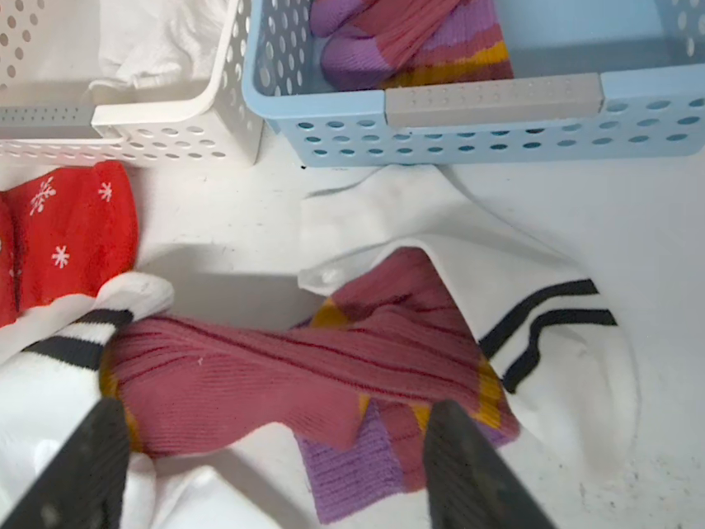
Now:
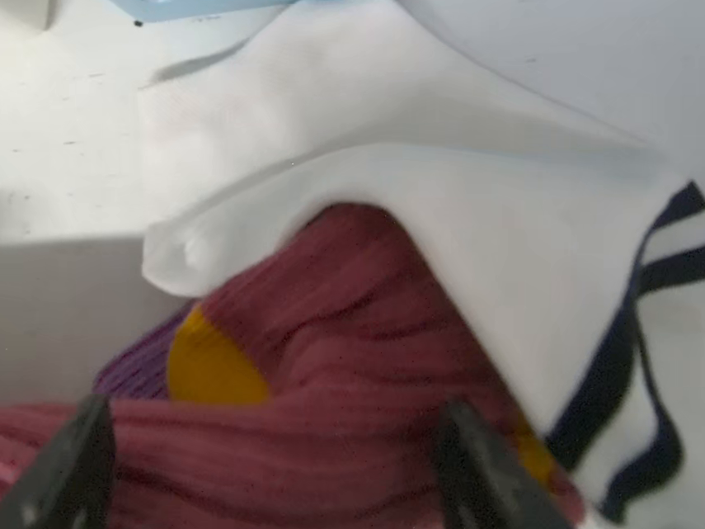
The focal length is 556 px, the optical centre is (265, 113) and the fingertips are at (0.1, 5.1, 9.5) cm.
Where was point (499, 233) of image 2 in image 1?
[470, 267]
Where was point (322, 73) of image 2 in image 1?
[399, 201]
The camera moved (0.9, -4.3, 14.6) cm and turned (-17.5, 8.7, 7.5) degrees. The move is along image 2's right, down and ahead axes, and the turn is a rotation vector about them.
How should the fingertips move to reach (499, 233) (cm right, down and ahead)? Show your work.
Same point in image 1: (470, 267)
Lens distortion: small, but non-square pixels can throw off triangulation
Depth ≈ 9.7 cm
Right of the camera = (x - centre x) * depth / focal length = (499 - 265) * 9.7 / 556 = 4.1 cm
Down from the camera = (y - centre y) * depth / focal length = (233 - 113) * 9.7 / 556 = 2.1 cm
From the fingertips = (right, down, depth) - fingertips = (4.1, 2.1, 9.7) - (0.1, 5.1, 9.5) = (4.0, -3.0, 0.2) cm
If I closed now, would that point be between the fingertips? no
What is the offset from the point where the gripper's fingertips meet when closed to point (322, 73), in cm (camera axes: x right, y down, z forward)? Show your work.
Same point in image 1: (399, 201)
Lens distortion: small, but non-square pixels can throw off triangulation
Depth ≈ 14.7 cm
Right of the camera = (x - centre x) * depth / focal length = (322 - 265) * 14.7 / 556 = 1.5 cm
Down from the camera = (y - centre y) * depth / focal length = (73 - 113) * 14.7 / 556 = -1.1 cm
From the fingertips = (right, down, depth) - fingertips = (1.5, -1.1, 14.7) - (0.1, 5.1, 9.5) = (1.4, -6.2, 5.2) cm
If I closed now, would that point be between the fingertips? no
